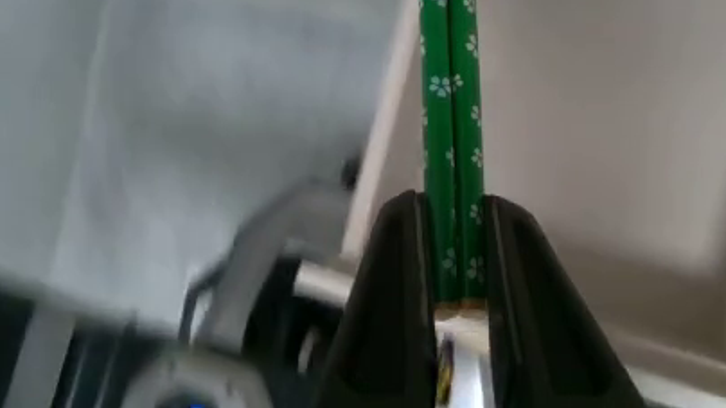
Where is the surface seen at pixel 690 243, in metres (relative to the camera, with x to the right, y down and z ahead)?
(0.321, 0.038, 0.549)

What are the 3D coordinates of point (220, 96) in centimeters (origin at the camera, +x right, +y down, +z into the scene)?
(-26.6, -20.2, 114.5)

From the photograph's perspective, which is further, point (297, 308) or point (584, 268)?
point (297, 308)

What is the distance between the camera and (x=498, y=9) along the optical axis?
24.36 inches

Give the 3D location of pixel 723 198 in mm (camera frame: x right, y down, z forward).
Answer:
(348, -6, 542)

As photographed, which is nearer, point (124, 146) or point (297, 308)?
point (297, 308)

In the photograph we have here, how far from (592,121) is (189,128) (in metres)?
0.82

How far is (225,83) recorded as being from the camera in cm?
114.0

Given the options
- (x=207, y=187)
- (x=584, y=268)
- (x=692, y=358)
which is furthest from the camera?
(x=207, y=187)

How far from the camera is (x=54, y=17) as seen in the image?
3.757 feet

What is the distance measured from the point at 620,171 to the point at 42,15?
3.419 feet

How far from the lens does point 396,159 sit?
530mm

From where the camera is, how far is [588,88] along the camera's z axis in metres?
0.59

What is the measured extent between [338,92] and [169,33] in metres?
0.38

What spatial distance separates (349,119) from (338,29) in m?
0.16

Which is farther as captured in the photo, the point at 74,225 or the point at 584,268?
the point at 74,225

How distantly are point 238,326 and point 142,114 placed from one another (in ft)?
1.84

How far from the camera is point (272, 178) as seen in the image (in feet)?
3.62

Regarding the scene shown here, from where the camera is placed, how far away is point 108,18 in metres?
1.24

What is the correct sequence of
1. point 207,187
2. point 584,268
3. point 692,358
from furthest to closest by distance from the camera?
point 207,187 → point 584,268 → point 692,358

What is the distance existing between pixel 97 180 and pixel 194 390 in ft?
3.10

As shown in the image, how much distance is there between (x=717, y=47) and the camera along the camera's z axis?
547 millimetres

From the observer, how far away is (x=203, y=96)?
3.805 ft
